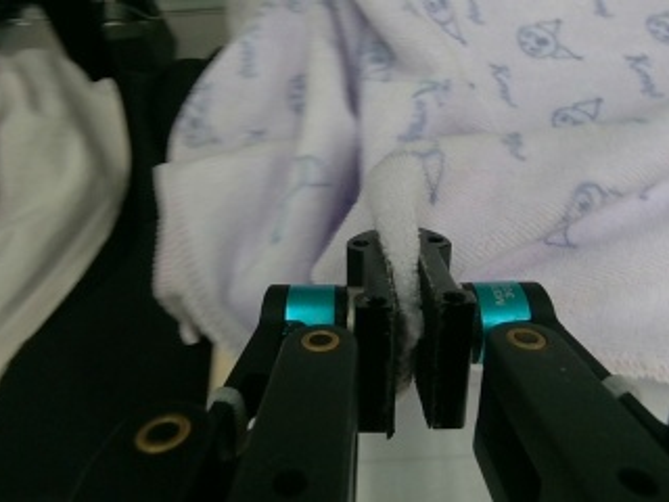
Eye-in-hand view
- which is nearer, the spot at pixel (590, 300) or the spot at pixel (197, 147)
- the spot at pixel (590, 300)
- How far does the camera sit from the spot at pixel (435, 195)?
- roughly 16.7 cm
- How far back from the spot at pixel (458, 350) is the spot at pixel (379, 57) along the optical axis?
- roughly 12.9 cm
